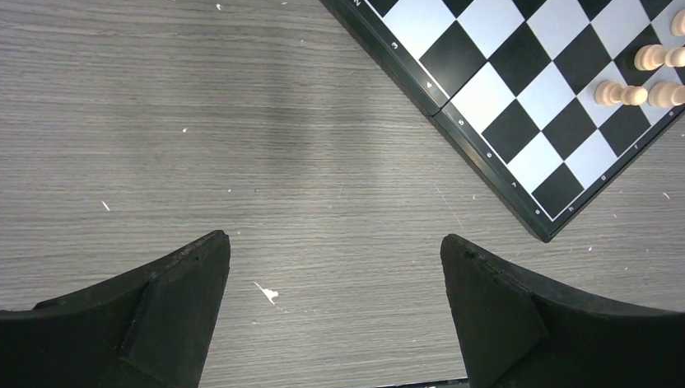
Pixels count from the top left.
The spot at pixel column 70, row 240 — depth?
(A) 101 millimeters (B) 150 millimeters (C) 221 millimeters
(C)

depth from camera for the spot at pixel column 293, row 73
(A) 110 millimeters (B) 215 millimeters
(B)

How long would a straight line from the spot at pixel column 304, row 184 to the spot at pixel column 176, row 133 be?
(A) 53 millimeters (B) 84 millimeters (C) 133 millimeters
(B)

